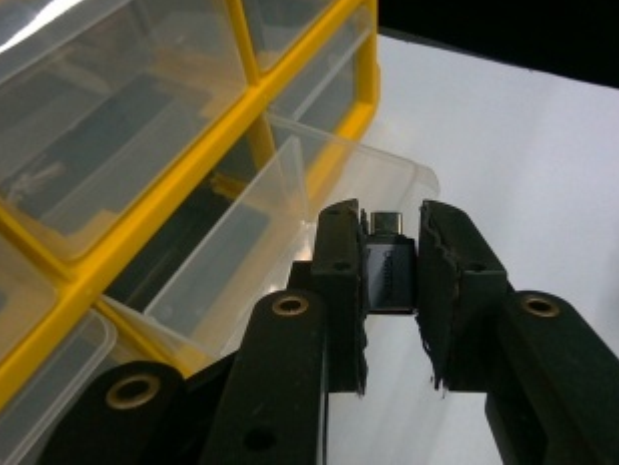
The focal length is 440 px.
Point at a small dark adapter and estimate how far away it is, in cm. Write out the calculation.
Location: (389, 275)
Endpoints: (390, 213), (390, 313)
Size in the image = 313 - 213 = 100 px
True size ~ 2.2 cm
Depth = focal length * true size / size in the image = 440 * 2.2 / 100 = 9.7 cm
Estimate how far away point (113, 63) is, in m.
0.140
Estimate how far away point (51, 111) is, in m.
0.126
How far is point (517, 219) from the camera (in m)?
0.307
